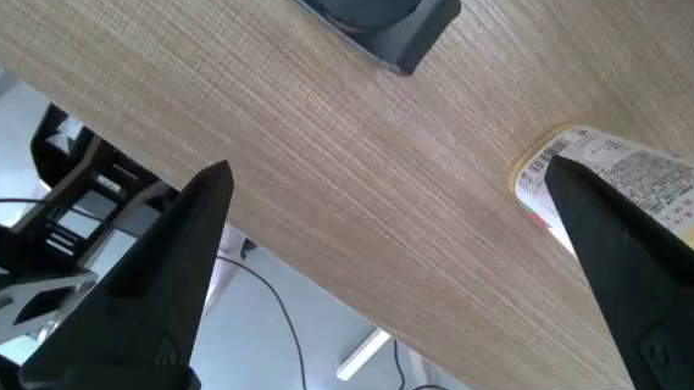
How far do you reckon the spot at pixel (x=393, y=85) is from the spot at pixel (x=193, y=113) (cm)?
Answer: 12.3 cm
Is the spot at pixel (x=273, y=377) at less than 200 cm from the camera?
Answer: Yes
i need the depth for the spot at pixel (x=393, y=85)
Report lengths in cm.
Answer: 24.1 cm
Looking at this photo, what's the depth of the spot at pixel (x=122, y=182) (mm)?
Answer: 589 mm
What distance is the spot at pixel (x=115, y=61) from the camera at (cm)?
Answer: 23.4 cm
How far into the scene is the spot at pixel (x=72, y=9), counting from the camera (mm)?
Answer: 224 mm
